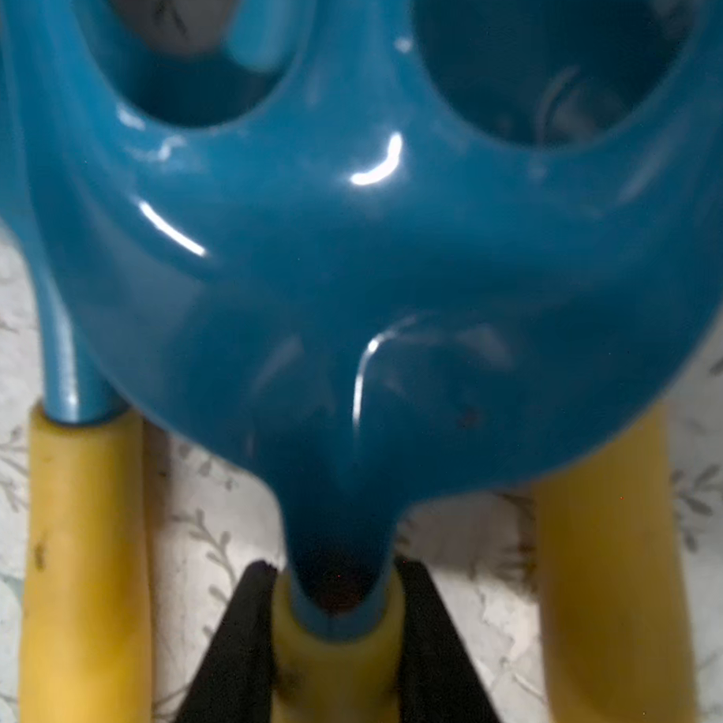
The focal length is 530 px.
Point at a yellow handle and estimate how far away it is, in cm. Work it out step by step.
Position in the image: (335, 686)
Edges: (276, 666), (398, 667)
Apparent size = sqrt((398 - 276)^2 + (667 - 666)^2) = 122 px
Real size ≈ 1.7 cm
Distance = focal length * real size / apparent size = 530 * 1.7 / 122 = 7.4 cm
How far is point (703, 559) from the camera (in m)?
0.102
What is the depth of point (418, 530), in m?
0.104
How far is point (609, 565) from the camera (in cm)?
7.9
